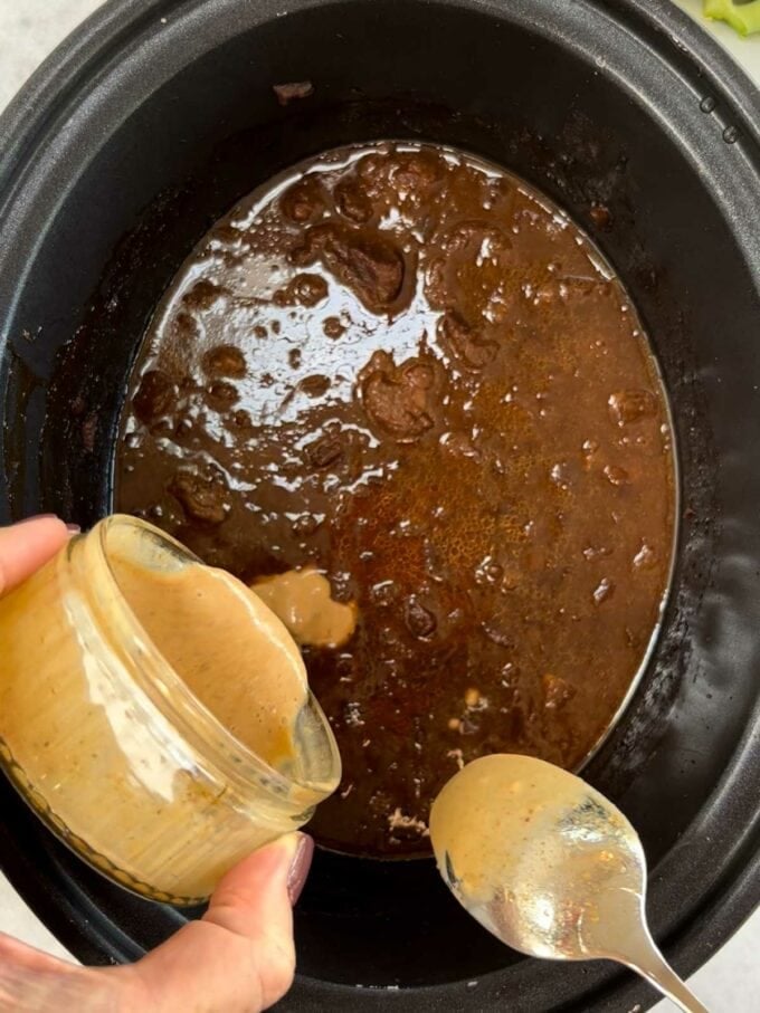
What's the distance to the spot at pixel (248, 675) from the camera position? Measure in centimeters. 33.6 cm
What's the range from the camera to the jar rim located at (193, 706)? Measure in centimeters. 30.2 cm
how far apart the spot at pixel (248, 675) and the jar rim located at (193, 706)
Measure in centimeters. 3.5 cm
What's the distance between the spot at pixel (113, 627) and the spot at pixel (632, 267)? Measure in centimeters. 19.7 cm
Find the depth of the spot at pixel (632, 267). Measure in centimeters. 41.8 cm
How much distance separates the camera from the spot at pixel (113, 627)? Measure in centimeters. 30.2 cm
Camera distance of the spot at pixel (192, 611)? Measure in centimeters. 33.6 cm
